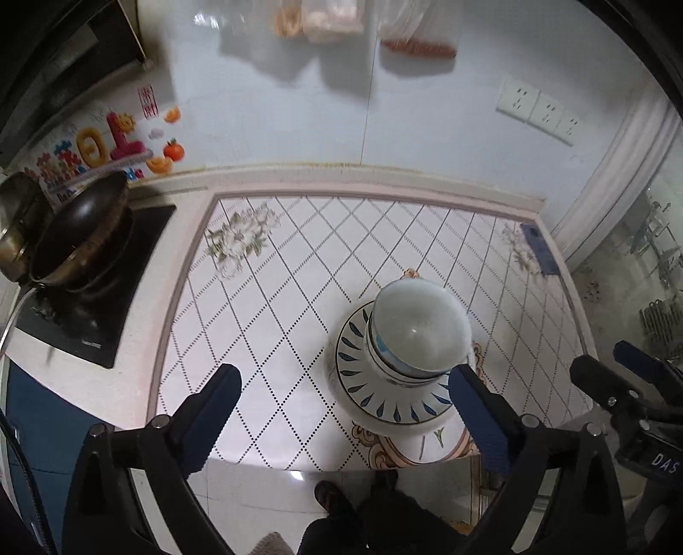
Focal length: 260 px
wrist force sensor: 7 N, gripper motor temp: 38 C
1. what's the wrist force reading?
7 N
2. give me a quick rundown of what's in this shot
Bowls stacked on plates sit on a diamond-patterned table covering in a kitchen, with a pan on a stove to the left and gripper fingers in the foreground.
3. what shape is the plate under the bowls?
The plate is round.
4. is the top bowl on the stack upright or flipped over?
upright
5. Determine whether the spot seen at (299, 278) is located at a distance greater than 100 cm from the camera. Reply YES or NO.
NO
